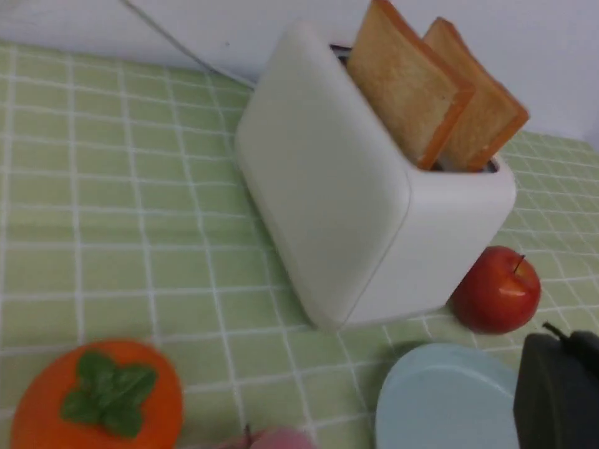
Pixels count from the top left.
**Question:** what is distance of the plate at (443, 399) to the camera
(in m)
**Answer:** 0.456 metres

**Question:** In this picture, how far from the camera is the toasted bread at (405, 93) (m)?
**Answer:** 0.376 metres

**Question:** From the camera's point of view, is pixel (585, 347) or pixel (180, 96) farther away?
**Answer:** Pixel (180, 96)

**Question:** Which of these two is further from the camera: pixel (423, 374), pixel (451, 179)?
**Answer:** Pixel (423, 374)

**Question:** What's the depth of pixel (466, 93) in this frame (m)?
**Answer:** 0.344 metres

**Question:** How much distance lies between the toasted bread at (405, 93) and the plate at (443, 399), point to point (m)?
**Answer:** 0.250 metres

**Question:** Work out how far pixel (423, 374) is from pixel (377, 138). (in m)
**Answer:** 0.206 metres

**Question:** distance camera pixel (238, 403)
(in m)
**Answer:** 0.391 metres

